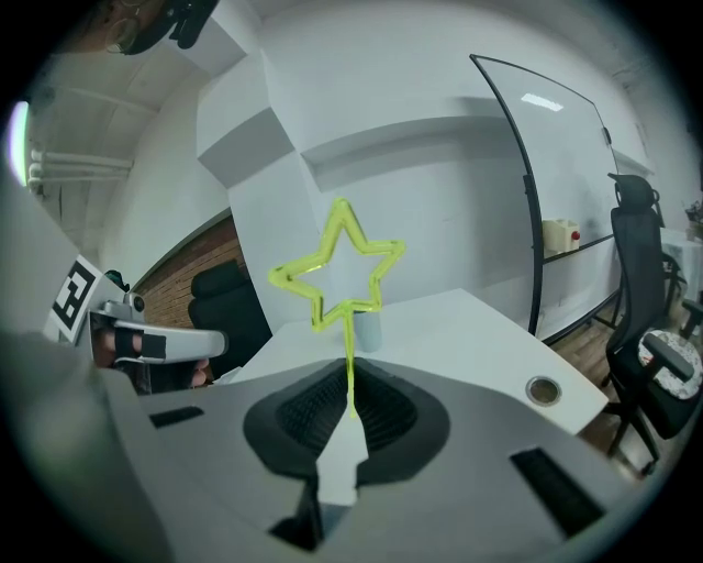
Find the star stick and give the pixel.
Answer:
(352, 359)

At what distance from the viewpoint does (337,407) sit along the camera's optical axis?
9.3 cm

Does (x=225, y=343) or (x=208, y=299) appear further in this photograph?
(x=208, y=299)

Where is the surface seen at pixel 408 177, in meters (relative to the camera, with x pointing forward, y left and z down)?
(0.685, -0.265, -0.479)

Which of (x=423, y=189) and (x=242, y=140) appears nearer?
(x=242, y=140)

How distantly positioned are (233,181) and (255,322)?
718 millimetres

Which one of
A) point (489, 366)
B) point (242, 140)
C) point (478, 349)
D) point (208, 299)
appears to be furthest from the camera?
point (208, 299)

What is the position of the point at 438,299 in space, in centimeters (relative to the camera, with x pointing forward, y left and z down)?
(57.2, -32.4, 7.4)

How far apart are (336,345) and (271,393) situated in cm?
43.6

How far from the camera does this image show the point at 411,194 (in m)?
0.703

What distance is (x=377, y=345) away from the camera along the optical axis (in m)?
0.397

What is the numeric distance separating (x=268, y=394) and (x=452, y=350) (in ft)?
1.268

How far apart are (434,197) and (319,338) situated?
787 millimetres

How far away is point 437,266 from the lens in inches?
30.23

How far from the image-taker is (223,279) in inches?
31.02

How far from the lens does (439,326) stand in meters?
0.421

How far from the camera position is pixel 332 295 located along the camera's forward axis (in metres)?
0.680

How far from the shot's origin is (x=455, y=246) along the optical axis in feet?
2.399
